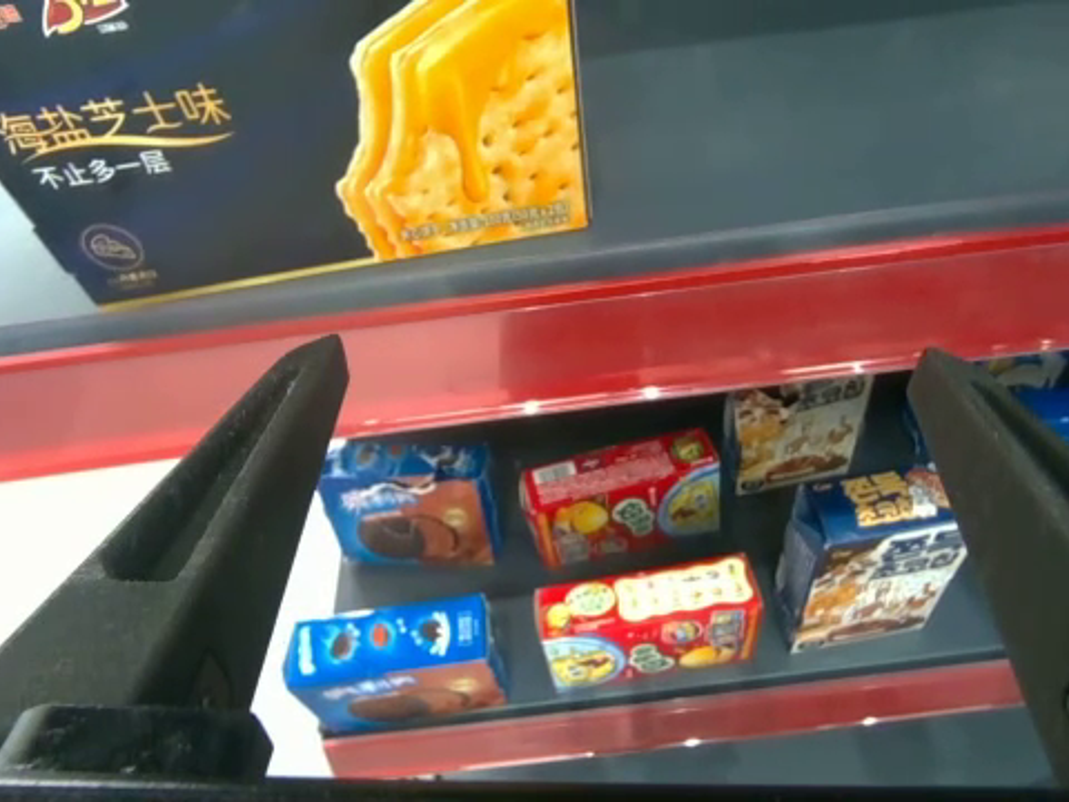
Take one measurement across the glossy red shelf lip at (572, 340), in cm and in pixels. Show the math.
Physical size: about 3.8 cm
Opposite edges: (566, 287), (581, 406)
Apparent size = sqrt((581 - 566)^2 + (406 - 287)^2) = 120 px
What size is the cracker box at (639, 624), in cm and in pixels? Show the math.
Physical size: about 14.0 cm
Opposite edges: (542, 641), (760, 604)
Apparent size = sqrt((760 - 542)^2 + (641 - 604)^2) = 221 px
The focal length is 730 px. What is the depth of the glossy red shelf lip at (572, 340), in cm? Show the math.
Distance = focal length * physical size / apparent size = 730 * 3.8 / 120 = 23.1 cm
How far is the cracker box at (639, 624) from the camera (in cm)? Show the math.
Distance = focal length * physical size / apparent size = 730 * 14.0 / 221 = 46.2 cm
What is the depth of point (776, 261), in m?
0.221
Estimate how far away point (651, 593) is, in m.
0.467
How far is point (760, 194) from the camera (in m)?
0.235
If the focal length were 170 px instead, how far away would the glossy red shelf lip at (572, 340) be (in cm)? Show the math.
Distance = focal length * physical size / apparent size = 170 * 3.8 / 120 = 5.4 cm
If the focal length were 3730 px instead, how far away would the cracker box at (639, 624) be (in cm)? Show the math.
Distance = focal length * physical size / apparent size = 3730 * 14.0 / 221 = 236.3 cm
